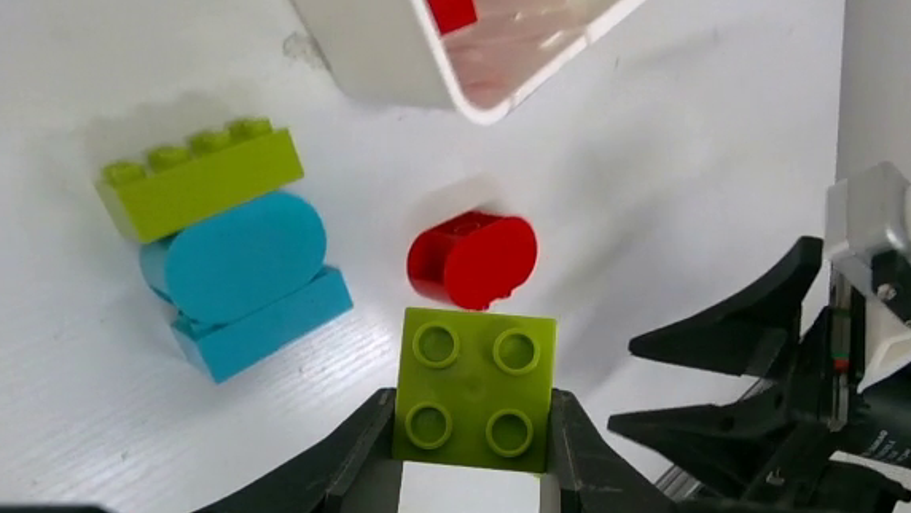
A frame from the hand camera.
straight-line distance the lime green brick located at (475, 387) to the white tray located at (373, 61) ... 15.7 cm.
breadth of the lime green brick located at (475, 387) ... 3.1 cm.
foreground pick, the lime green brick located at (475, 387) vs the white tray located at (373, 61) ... The lime green brick.
